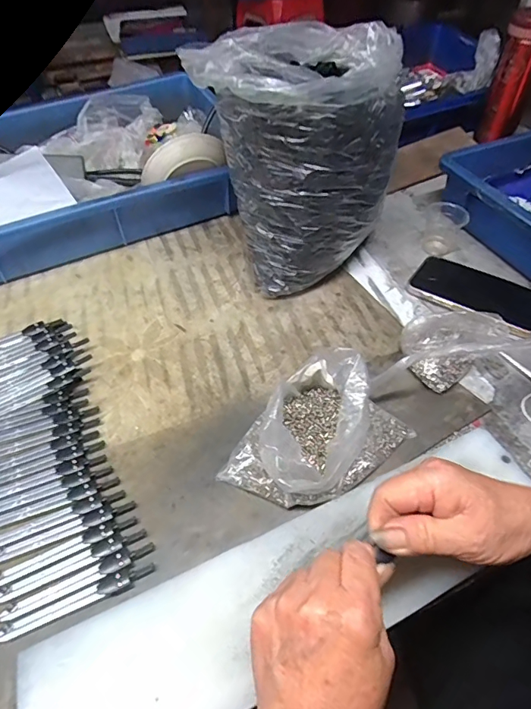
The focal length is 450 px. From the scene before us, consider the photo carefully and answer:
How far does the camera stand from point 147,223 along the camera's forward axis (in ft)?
1.90

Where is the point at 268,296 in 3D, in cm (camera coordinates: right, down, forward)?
(0.4, -6.7, 51.6)

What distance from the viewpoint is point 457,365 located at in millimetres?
436

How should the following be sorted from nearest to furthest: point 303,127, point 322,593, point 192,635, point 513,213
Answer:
point 322,593
point 192,635
point 303,127
point 513,213

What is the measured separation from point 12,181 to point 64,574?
1.318 ft

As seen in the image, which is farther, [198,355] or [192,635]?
[198,355]

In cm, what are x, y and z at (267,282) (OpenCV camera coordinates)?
(0.2, -8.3, 51.5)

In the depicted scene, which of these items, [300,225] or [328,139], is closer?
[328,139]

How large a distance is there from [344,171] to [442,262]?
0.20m

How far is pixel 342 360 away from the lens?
41.1cm

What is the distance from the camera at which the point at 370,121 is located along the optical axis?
1.298 feet

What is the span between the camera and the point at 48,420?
417 millimetres

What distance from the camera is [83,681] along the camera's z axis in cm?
29.2

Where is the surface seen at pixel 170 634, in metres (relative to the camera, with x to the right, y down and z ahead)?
(-0.066, 0.194, 0.310)

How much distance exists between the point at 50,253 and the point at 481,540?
0.53 meters

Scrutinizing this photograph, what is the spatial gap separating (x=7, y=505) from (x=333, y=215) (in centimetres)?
40.0

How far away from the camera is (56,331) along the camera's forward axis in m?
0.48

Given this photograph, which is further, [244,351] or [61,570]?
[244,351]

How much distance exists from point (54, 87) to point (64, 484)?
2346 millimetres

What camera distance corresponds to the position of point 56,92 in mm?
2099

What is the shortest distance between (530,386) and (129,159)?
56.4 centimetres

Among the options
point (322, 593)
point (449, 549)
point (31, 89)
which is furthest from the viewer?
point (31, 89)

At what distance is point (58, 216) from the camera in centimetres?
50.6
